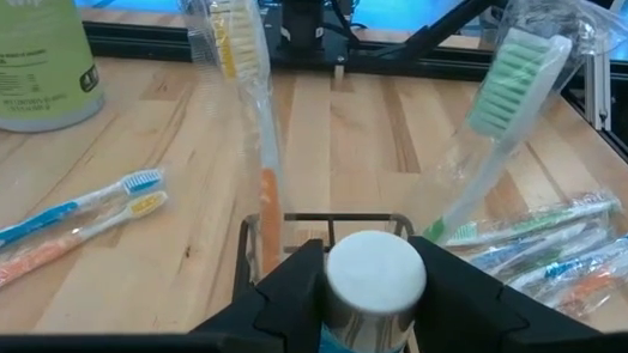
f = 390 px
white cap in frame = Yes
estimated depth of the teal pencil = Not in view
